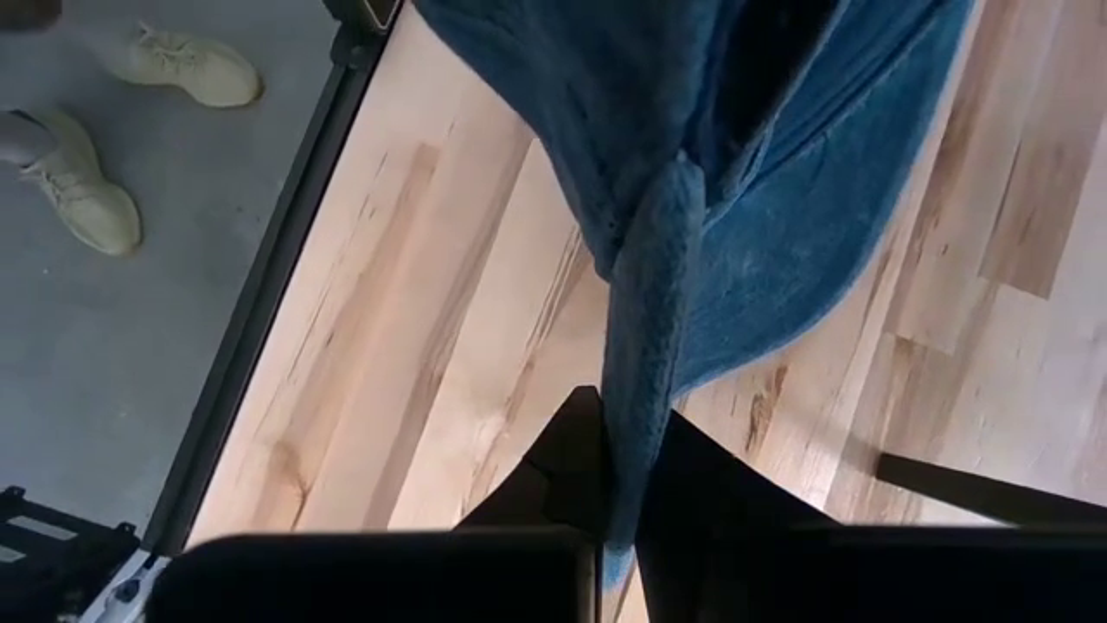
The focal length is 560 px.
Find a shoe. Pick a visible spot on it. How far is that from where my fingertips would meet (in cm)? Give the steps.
Where the fingertips would meet: at (618, 407), depth ≈ 10.9 cm
Shoe: at (170, 59), depth ≈ 101.4 cm
Ahead = object depth − fingertip depth = 101.4 − 10.9 = 90.5 cm
Right of the fingertips ≈ -73.1 cm
Down from the fingertips ≈ -47.8 cm
Total distance = √(ahead² + right² + down²) = √(90.5² + (-73.1)² + (-47.8)²) = 125.8 cm
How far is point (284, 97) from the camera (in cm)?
107.4
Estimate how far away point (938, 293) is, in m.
0.317
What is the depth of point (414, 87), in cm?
31.0
